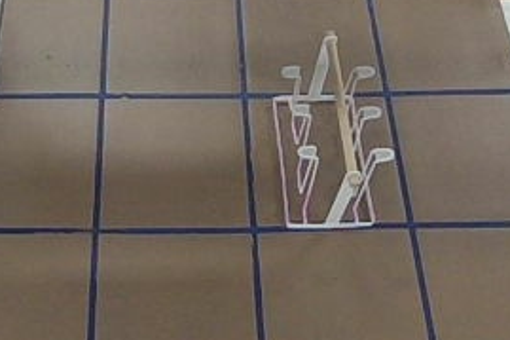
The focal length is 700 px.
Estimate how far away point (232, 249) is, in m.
1.05
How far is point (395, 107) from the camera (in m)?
1.17
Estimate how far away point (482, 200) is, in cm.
108.2
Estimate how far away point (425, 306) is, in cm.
100.2
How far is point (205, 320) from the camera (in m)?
0.99
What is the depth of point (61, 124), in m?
1.16
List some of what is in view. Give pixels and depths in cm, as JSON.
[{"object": "white wire cup rack", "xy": [327, 166], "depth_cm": 111.0}]
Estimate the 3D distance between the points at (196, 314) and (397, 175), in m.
0.39
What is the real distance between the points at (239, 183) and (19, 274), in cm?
36.3
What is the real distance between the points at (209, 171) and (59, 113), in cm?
27.2
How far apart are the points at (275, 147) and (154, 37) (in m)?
0.30
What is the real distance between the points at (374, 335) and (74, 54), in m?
0.67
